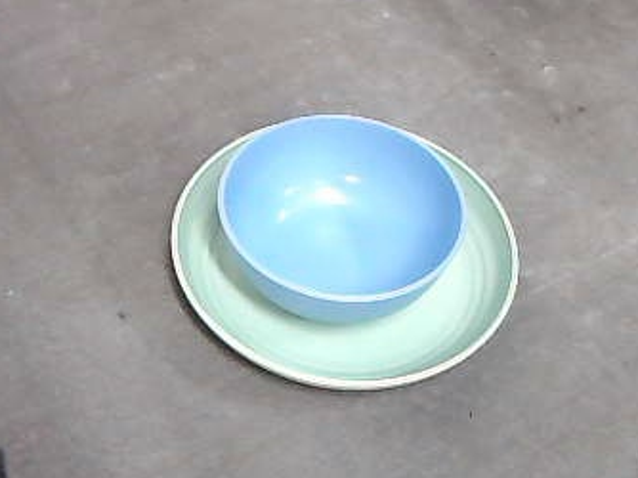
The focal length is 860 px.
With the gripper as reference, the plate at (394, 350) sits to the right.
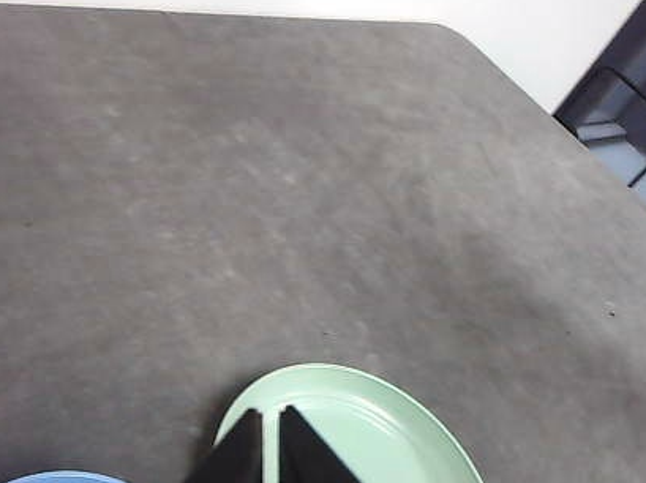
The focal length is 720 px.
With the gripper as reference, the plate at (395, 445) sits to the right.
